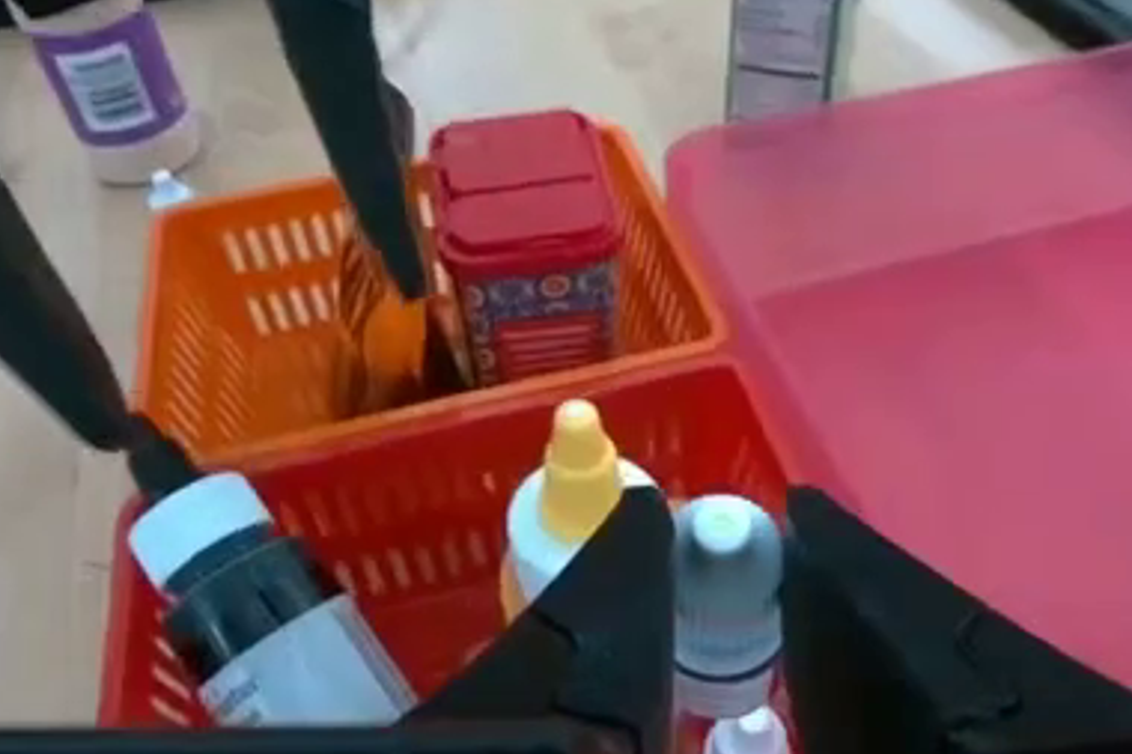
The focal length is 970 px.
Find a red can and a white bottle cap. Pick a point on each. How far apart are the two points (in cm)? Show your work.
Red can: at (522, 195), depth ≈ 25.0 cm
White bottle cap: at (212, 508), depth ≈ 20.2 cm
Offset across the image ≈ 9.5 cm
Depth offset = 25.0 − 20.2 = 4.8 cm
Distance = √(offset across the image² + depth offset²) = √(9.5² + 4.8²) = 10.6 cm
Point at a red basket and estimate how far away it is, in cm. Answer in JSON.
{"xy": [391, 496], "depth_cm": 23.5}
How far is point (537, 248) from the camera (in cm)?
23.9
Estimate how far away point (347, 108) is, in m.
0.128
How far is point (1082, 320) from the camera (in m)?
0.328
